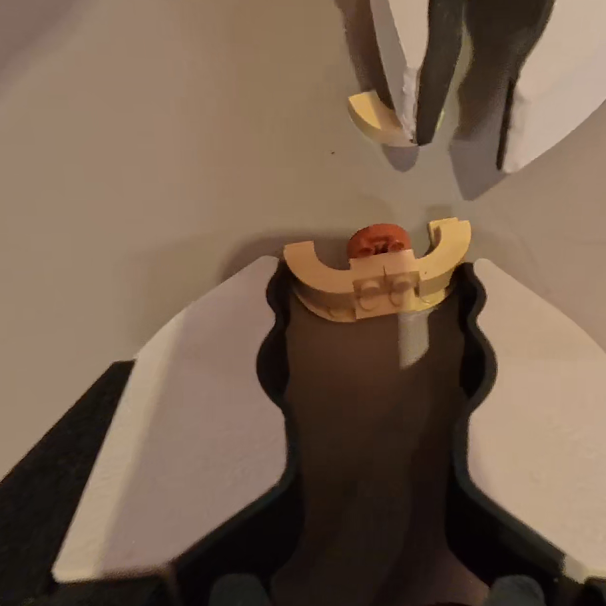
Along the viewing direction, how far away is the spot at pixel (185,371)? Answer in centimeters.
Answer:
9.4 cm.
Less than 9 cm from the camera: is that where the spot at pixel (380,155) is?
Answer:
No.
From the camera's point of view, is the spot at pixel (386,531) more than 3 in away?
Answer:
Yes.
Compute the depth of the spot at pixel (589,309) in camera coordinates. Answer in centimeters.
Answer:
13.7 cm.
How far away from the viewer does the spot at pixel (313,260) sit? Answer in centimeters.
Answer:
13.2 cm.
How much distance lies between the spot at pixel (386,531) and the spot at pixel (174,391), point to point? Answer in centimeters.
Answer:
7.3 cm.
